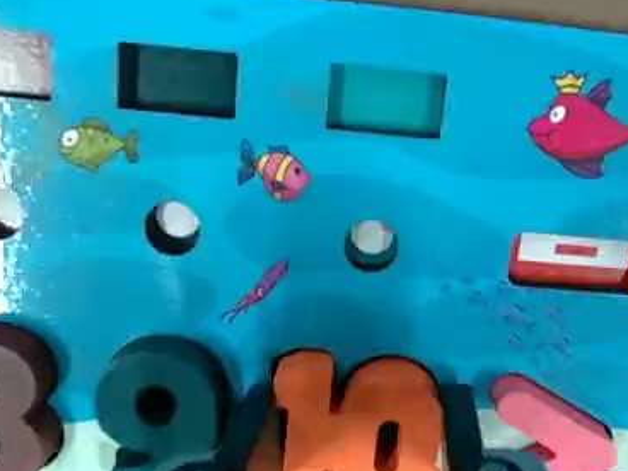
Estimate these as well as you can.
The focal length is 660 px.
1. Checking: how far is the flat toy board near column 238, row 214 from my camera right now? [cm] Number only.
15.5
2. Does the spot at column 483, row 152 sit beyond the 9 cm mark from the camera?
Yes.
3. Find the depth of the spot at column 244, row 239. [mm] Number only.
157
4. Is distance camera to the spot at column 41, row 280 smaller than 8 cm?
No.
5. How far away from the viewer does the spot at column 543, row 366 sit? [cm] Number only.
16.1
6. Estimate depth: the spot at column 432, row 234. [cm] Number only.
15.3
